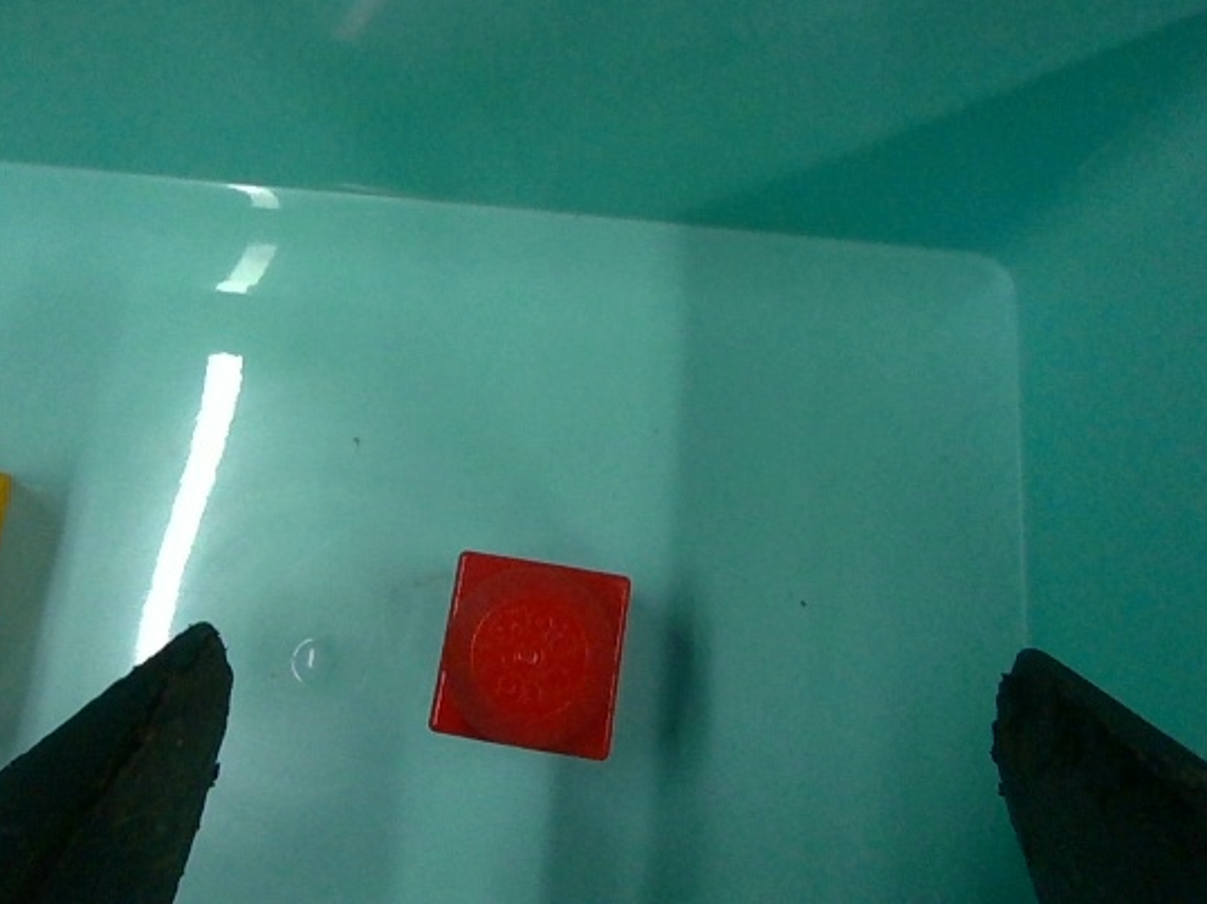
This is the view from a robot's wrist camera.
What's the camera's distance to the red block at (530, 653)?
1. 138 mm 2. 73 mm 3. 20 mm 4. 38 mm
1.
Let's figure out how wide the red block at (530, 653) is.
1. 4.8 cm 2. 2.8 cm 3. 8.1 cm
2.
